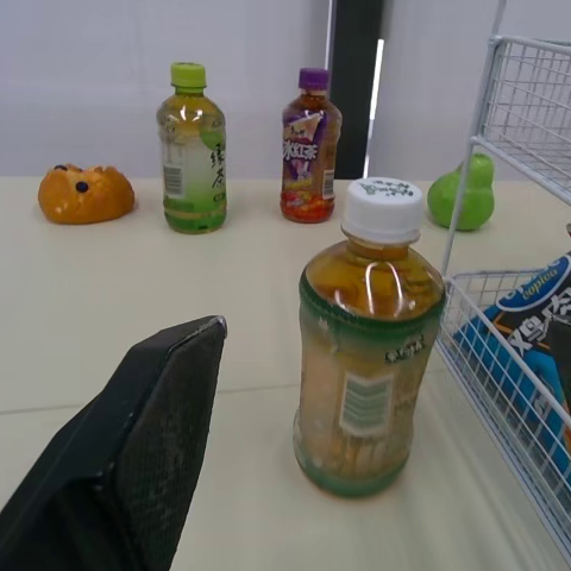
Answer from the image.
Estimate the distance from the camera to the green-capped bottle at (193,148). [inches]

17.0 inches.

Do you know how wide the purple-capped bottle at (308,148) is? [inches]

2.2 inches.

Give me the longest visible dimension of the green-capped bottle at (193,148). [inches]

6.1 inches.

How big is the purple-capped bottle at (308,148) along its longest side? [inches]

6.1 inches.

